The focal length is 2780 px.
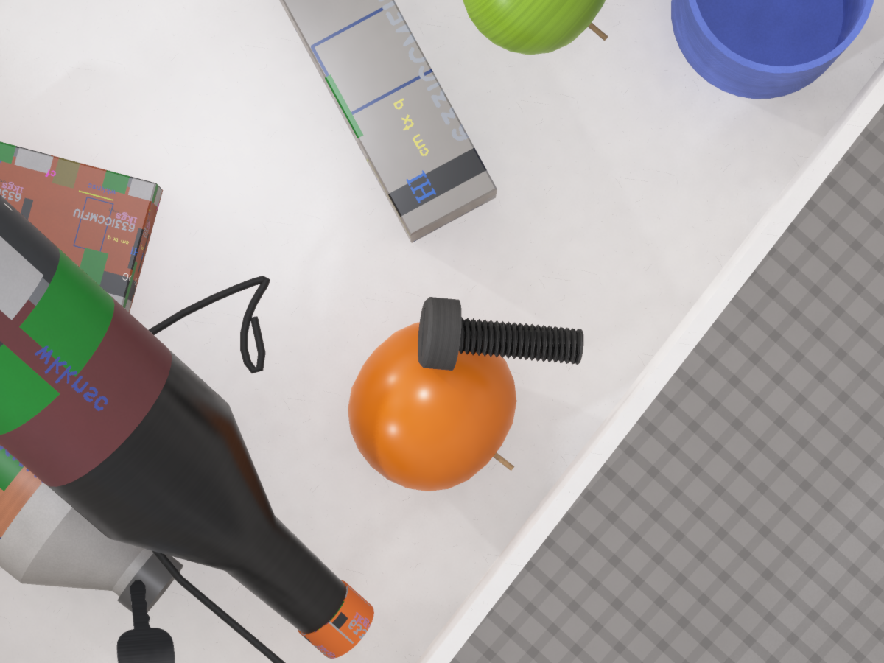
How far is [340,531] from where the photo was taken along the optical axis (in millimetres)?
1259

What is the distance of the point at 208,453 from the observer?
114.4 centimetres

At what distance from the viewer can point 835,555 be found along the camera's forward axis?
1262mm

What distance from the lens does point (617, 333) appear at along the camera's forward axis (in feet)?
4.148

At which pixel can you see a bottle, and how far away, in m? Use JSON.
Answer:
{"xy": [144, 440], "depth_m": 1.129}

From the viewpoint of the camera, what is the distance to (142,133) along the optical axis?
1.269 meters

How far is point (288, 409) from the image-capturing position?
126.2 cm

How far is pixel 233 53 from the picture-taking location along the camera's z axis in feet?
4.171

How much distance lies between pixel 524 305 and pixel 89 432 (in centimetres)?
23.6

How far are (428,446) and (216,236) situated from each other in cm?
15.4

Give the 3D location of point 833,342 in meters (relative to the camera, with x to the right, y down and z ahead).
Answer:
(0.178, 0.005, 1.267)

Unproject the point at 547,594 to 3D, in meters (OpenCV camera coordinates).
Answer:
(0.048, 0.119, 1.261)

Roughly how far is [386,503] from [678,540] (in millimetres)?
133

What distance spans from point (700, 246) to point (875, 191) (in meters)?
0.084

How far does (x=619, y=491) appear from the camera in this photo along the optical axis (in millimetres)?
1263
